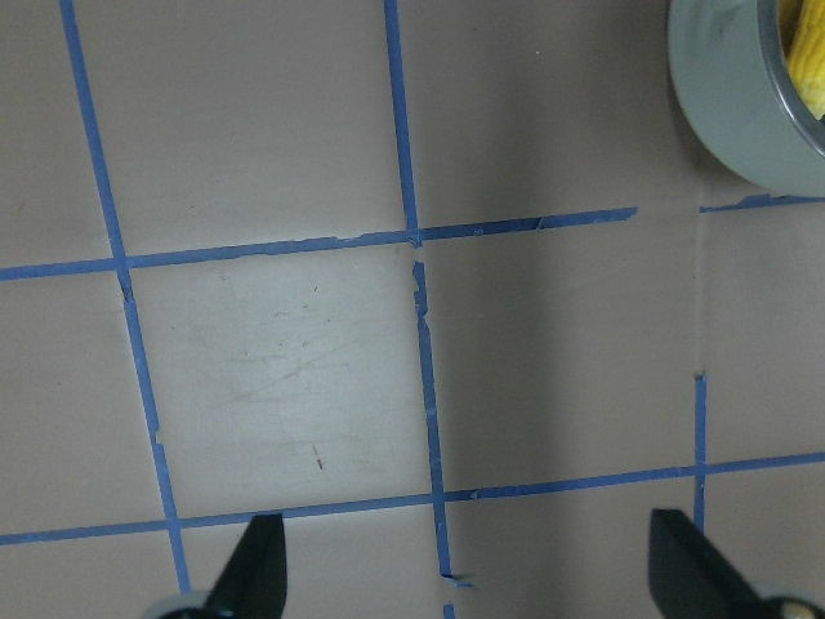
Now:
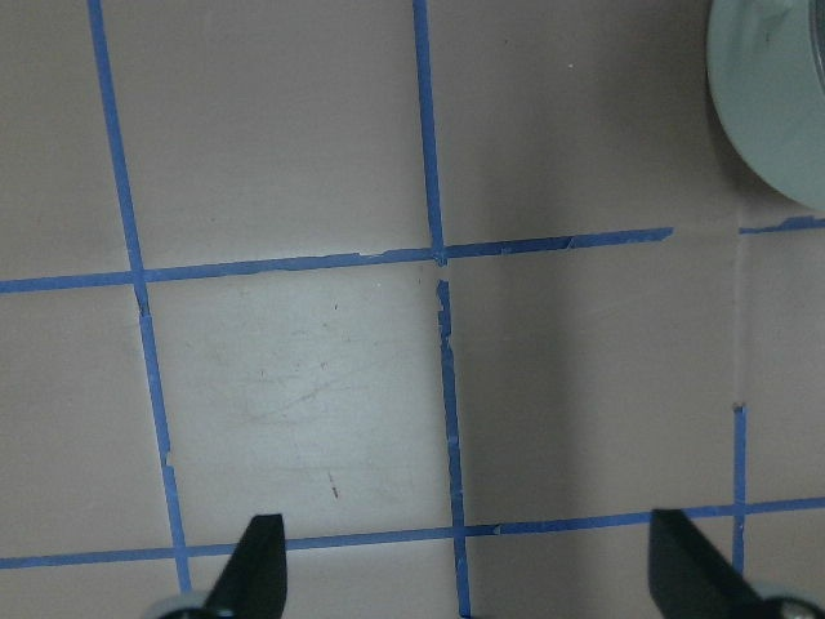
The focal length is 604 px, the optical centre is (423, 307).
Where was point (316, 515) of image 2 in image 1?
[302, 486]
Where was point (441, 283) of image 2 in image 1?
[417, 264]
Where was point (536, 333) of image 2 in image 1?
[508, 310]
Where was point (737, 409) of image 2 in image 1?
[698, 378]
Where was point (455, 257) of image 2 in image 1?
[430, 239]
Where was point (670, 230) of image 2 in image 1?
[635, 210]
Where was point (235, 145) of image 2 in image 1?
[211, 132]
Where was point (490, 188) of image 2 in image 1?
[462, 172]
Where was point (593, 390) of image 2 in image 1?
[563, 362]
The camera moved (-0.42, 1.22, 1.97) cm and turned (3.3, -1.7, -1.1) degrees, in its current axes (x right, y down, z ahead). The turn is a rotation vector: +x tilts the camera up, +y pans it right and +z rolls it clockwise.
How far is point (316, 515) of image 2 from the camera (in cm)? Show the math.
Same point in image 1: (302, 486)
Lens distortion: small
Corrected for the turn = (302, 486) rotated by (-3.3, 1.7, 1.1) degrees = (315, 521)
Disparity in y = 521 − 515 = 6 px, too small to triangulate
Depth by eye ≈ 50.9 cm
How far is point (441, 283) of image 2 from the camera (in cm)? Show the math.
Same point in image 1: (417, 264)
Lens distortion: small
Corrected for the turn = (417, 264) rotated by (-3.3, 1.7, 1.1) degrees = (435, 299)
Disparity in y = 299 − 283 = 16 px
Pixels from centre = 299 − 307 = -8 px
Depth = (focal length × move down − pixels from centre × move ahead) ÷ disparity = (604 × 1.22 − (-8) × 1.97) ÷ 16 = (736.88 − (-15.76)) ÷ 16 = 752.64 ÷ 16 = 47.0 cm
